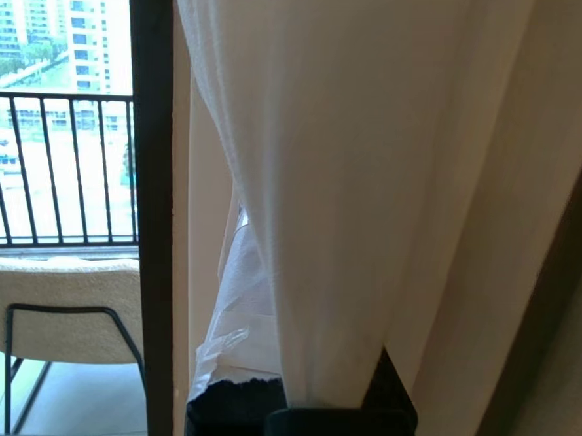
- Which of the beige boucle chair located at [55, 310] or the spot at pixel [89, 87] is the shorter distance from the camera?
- the beige boucle chair located at [55, 310]
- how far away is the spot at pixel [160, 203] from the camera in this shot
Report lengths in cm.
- 39 cm
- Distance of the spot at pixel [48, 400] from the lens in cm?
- 152 cm
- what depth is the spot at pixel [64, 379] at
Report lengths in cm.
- 162 cm
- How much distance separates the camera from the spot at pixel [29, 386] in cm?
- 155 cm
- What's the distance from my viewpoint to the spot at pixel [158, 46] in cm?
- 33 cm
